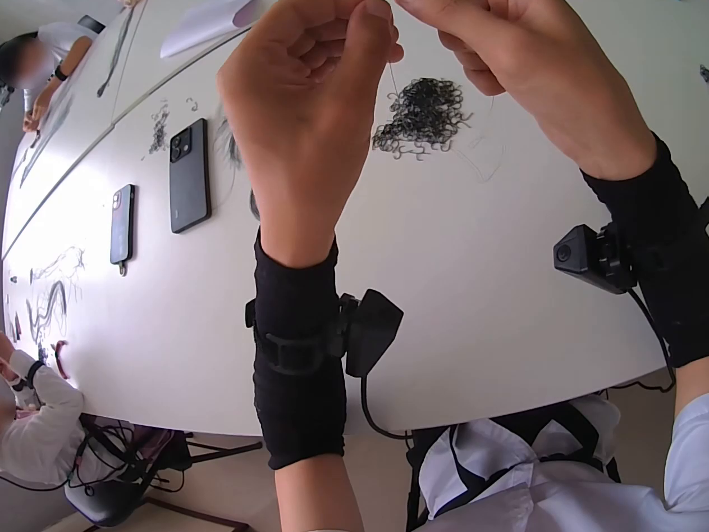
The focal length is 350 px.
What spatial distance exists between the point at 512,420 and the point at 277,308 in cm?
38.7

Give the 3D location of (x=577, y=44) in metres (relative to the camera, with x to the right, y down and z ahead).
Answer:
(0.090, -0.092, 0.097)

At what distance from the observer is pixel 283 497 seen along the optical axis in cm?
24.1

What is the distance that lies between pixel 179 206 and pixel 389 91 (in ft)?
1.05

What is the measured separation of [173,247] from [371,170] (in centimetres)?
30.5

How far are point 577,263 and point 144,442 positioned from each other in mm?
1108

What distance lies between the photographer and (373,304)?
224 mm

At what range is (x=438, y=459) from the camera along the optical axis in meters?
0.45

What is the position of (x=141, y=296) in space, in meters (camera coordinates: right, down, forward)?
(-0.342, 0.049, 0.474)

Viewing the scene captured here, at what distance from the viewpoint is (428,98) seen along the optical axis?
339 mm

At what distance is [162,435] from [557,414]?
101.3 centimetres

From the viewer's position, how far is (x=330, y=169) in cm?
14.5

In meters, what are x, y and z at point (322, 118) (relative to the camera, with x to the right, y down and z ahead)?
(-0.014, -0.061, 0.133)

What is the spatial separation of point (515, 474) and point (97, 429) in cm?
101.5

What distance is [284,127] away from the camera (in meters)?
0.13

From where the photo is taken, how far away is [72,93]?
0.72 metres

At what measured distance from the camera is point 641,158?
0.11 meters

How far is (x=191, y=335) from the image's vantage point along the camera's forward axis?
17.41 inches
